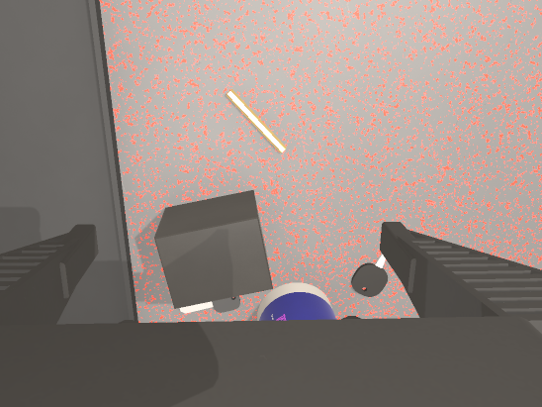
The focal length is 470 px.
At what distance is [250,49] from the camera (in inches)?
12.47

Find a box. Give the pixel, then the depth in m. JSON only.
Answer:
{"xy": [213, 250], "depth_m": 0.300}

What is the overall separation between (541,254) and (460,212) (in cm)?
8.2

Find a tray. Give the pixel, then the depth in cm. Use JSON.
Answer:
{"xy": [33, 122], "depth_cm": 31.7}

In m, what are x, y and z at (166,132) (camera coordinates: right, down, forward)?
(-0.073, -0.050, 0.330)

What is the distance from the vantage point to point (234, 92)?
322mm

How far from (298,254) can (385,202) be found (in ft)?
0.254

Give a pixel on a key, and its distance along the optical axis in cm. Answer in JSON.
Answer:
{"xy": [216, 305], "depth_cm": 37.4}

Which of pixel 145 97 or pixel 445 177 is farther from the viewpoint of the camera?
pixel 445 177

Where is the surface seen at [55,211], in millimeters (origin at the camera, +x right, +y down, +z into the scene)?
(-156, 6, 339)

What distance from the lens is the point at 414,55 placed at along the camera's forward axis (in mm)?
328

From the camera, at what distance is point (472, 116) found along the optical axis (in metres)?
0.345

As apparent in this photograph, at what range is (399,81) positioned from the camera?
333 mm

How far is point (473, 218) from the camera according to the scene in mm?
372

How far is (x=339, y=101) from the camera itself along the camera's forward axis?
334 millimetres

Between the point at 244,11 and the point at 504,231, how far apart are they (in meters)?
0.260

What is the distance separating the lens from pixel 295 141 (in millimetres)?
340

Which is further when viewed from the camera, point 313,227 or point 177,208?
point 313,227

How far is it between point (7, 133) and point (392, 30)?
0.271 meters
